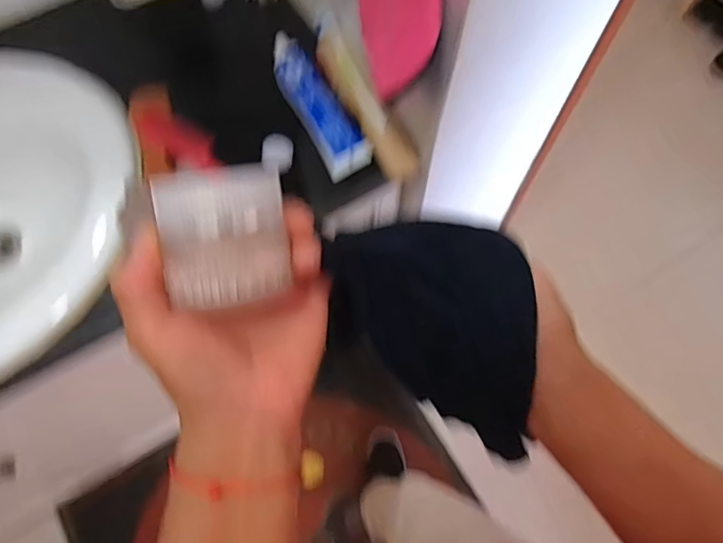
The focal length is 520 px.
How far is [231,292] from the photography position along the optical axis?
21.6 cm

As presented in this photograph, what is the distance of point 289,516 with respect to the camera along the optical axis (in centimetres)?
26.0

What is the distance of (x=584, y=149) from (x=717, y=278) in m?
0.605

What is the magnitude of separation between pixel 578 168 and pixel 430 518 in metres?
1.499

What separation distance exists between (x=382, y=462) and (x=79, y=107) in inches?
36.92

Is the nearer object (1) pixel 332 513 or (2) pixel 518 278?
(2) pixel 518 278

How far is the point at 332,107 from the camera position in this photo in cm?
65.8

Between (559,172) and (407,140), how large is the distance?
1.391 meters

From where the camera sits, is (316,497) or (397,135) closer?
(397,135)

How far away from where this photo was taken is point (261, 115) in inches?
32.49

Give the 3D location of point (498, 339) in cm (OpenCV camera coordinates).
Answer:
(8.3, 4.1, 31.2)

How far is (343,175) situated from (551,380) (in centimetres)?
40.8

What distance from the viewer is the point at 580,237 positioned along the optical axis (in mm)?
1897

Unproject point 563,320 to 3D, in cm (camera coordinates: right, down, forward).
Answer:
(12.5, 3.0, 31.9)

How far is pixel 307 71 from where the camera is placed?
0.674 meters

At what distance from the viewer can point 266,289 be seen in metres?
0.225

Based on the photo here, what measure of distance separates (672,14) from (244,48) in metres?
1.802

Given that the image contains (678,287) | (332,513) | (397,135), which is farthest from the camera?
(678,287)

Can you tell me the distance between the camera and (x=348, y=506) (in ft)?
4.032

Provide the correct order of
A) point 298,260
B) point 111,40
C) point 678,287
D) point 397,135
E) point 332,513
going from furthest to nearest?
point 678,287
point 332,513
point 111,40
point 397,135
point 298,260

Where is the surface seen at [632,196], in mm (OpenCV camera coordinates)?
(950, -264, 1807)

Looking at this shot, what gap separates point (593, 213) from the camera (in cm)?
186.4
